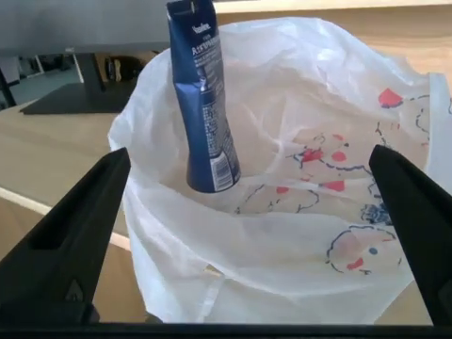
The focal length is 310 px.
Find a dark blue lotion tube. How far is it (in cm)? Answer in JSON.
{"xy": [196, 52], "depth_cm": 20.4}
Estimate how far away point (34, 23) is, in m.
0.642
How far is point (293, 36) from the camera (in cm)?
30.8
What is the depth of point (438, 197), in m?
0.089
